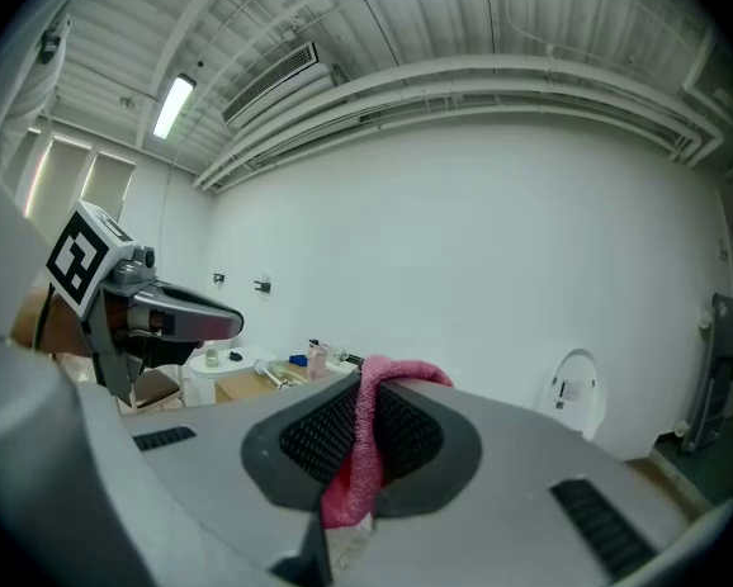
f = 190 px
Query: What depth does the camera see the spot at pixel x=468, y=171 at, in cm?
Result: 107.7cm
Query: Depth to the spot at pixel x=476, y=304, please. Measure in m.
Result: 1.050m
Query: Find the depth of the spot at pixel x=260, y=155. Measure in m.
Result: 1.921m
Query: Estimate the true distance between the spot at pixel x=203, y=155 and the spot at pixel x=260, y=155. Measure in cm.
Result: 113.6cm
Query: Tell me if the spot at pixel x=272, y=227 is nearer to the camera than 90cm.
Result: no
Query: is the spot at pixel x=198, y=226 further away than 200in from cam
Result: no
